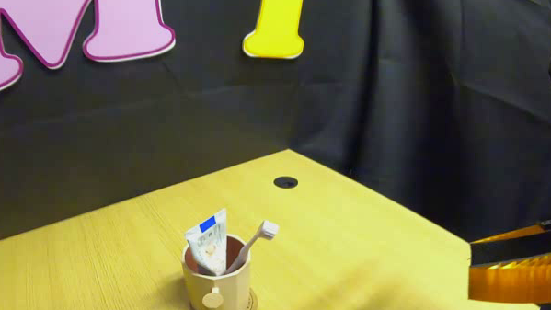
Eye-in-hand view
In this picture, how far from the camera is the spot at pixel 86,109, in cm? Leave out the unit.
40.4
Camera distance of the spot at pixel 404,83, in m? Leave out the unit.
0.777
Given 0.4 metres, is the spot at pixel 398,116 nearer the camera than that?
no
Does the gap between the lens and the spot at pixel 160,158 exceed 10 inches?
yes
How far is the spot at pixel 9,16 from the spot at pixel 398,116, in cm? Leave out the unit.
92.3
